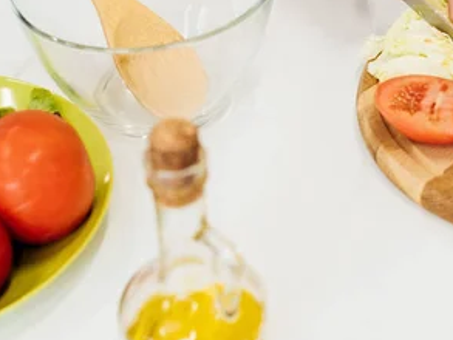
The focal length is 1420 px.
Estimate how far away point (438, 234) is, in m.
0.903
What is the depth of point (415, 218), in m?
0.913
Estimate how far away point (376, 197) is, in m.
0.928
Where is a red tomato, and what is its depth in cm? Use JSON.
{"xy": [36, 175], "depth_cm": 82.7}
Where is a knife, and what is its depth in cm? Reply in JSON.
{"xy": [425, 8], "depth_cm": 101.7}
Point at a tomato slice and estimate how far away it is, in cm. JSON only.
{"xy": [432, 108], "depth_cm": 95.4}
